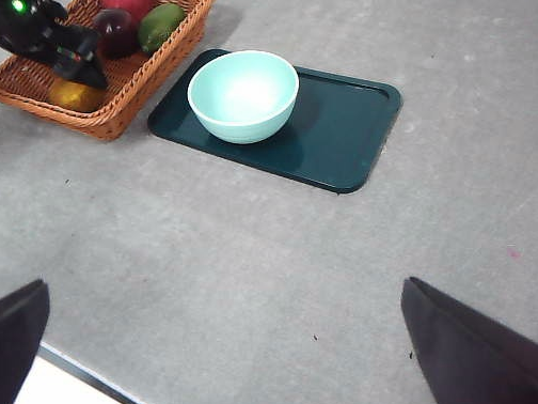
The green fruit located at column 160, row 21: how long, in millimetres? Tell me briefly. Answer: About 72mm.
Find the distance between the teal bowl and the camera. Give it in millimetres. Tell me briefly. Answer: 565mm.
